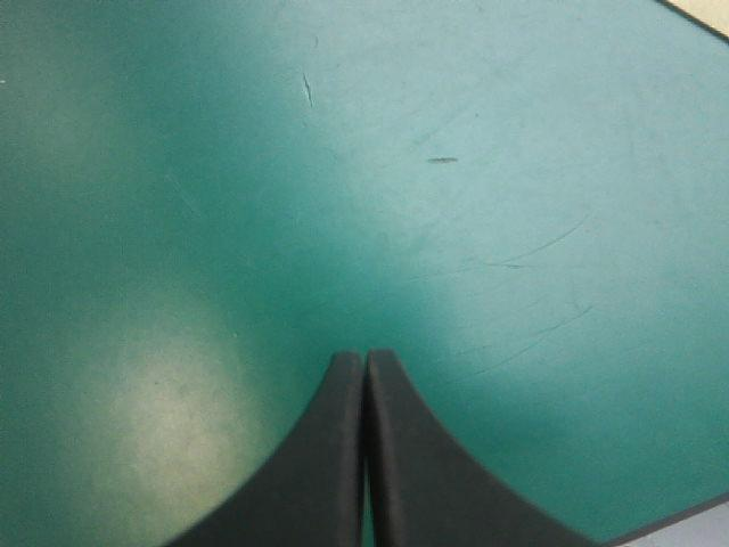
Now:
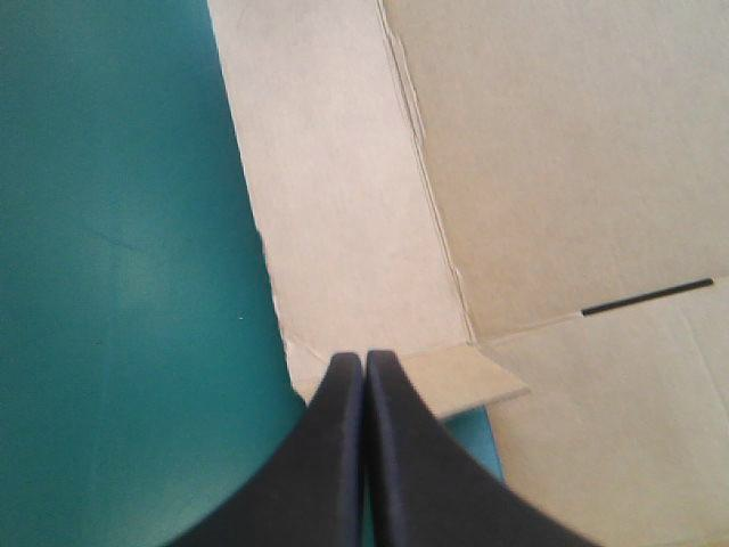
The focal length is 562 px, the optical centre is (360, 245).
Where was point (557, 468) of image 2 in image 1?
[512, 286]
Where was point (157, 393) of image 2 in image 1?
out of view
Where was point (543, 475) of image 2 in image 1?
[492, 297]
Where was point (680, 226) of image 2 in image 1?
out of view
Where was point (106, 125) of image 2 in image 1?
out of view
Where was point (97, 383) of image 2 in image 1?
out of view
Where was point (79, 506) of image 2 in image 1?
out of view
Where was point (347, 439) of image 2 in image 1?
on the gripper
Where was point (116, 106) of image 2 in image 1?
out of view
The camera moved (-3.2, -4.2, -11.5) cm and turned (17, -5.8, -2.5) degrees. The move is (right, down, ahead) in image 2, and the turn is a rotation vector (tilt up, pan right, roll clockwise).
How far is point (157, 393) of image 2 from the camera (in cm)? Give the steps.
In image 1: out of view, so can't triangulate
Estimated depth: about 32.4 cm
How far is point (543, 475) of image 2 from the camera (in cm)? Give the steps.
In image 1: (492, 297)
Lens distortion: small
Corrected for the turn = (492, 297) rotated by (-17, 5.8, 2.5) degrees = (561, 488)
Parallax in x = 561 - 543 = 18 px
Pixels from centre = 561 - 360 = 201 px
Depth = (focal length * move right - pixels from centre * move ahead) / parallax = (562 * (-3.2) - 201 * (-11.5)) / 18 = (-1798.4 - (-2311.5)) / 18 = 513.1 / 18 = 28.5 cm
